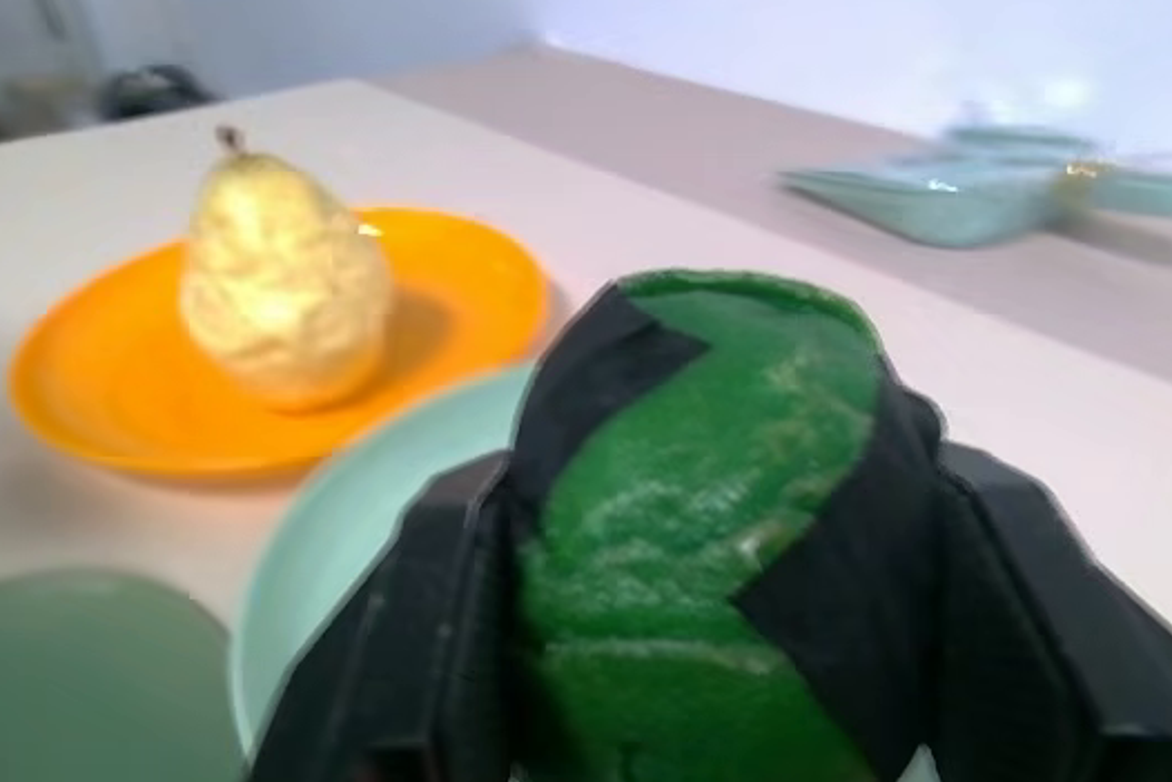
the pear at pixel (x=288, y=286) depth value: 11.1 inches
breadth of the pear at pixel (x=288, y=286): 2.7 inches
